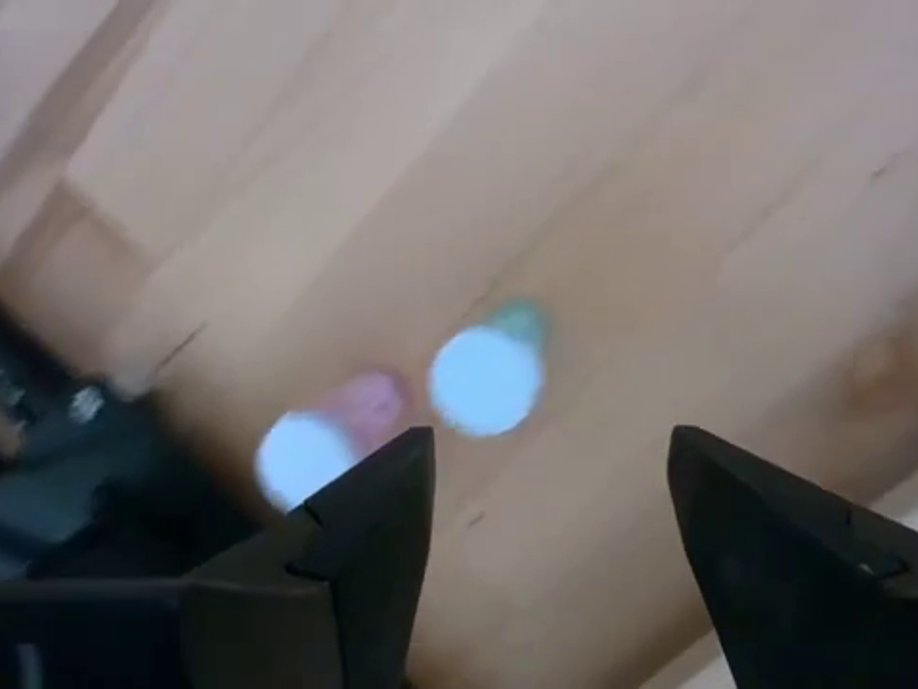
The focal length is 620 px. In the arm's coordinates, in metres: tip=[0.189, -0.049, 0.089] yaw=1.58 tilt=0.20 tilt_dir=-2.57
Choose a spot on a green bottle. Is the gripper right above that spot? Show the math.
Green bottle: at (490, 374)
Spot straight below the gripper: (555, 350)
Offset right in the image ≈ -0.015 m
Offset up in the image ≈ 0.005 m (measured parallel to the ground, though from here the point appears below the landing spot)
Image right, in the arm's axes = (cos(yaw), sin(yaw)) = (cos(1.58), sin(1.58)) = (-0.009, 1.000)
Image up, in the arm's axes = (-sin(yaw), cos(yaw)) = (-1.000, -0.009)
Move = offset right × image right + offset up × image up = -0.015 × (-0.009, 1.000) + 0.005 × (-1.000, -0.009) = (-0.005, -0.015) m
Target = tip + move = (0.189, -0.049) + (-0.005, -0.015) = (0.184, -0.064) m
Length of the move = √((-0.005)² + (-0.015)²) = 0.016 m
Lined up (within 0.02 m)? 0.016 < 0.02, so yes
